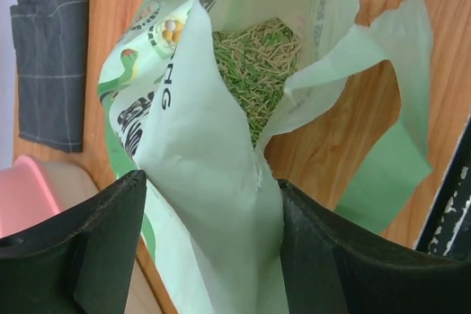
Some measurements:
* **fingertips to the green-and-white bag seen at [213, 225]:** 26 mm.
